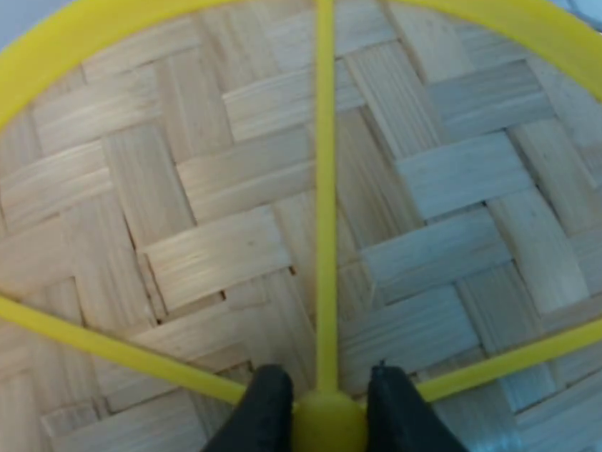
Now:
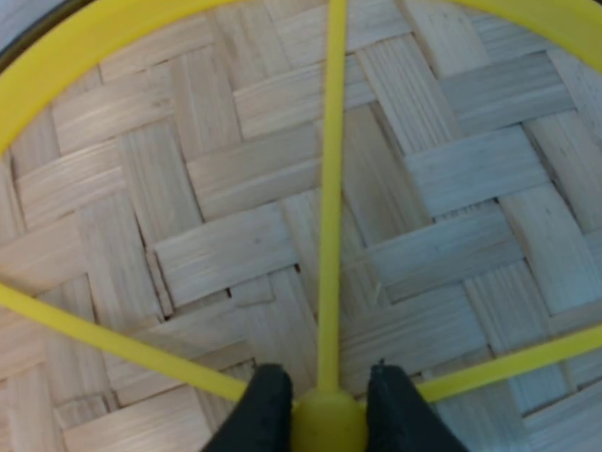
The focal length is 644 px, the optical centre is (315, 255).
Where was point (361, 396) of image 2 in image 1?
on the gripper
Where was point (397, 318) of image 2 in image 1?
moved
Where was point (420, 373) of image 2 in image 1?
moved
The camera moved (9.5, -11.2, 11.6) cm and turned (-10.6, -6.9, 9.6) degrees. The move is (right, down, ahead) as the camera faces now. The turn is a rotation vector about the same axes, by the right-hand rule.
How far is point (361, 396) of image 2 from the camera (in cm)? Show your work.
Same point in image 1: it moves with the camera, so can't triangulate
Estimated depth ≈ 11.1 cm
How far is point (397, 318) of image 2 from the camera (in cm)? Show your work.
Same point in image 1: it moved, so can't triangulate
Estimated depth ≈ 11.2 cm
